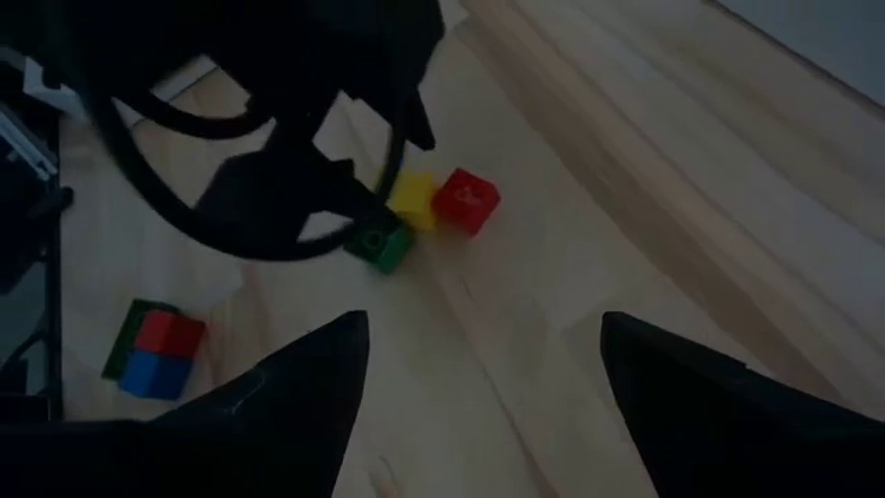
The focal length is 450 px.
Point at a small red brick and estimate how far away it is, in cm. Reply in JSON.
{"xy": [170, 334], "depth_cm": 32.8}
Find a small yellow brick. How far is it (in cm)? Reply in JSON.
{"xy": [412, 192], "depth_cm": 29.3}
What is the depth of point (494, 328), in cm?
27.2
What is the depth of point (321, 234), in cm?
34.6
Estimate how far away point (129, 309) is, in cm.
35.7
